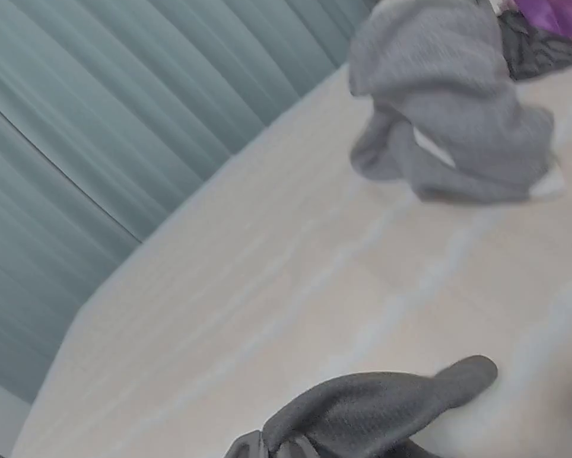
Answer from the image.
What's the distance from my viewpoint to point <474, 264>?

It's roughly 16 centimetres from the lens.

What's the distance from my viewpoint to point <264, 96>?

It's roughly 128 centimetres from the lens.

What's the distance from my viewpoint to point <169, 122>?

It's roughly 123 centimetres from the lens.

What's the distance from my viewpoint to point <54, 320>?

It's roughly 141 centimetres from the lens.

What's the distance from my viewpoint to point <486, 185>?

It's roughly 18 centimetres from the lens.

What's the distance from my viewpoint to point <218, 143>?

It's roughly 131 centimetres from the lens.

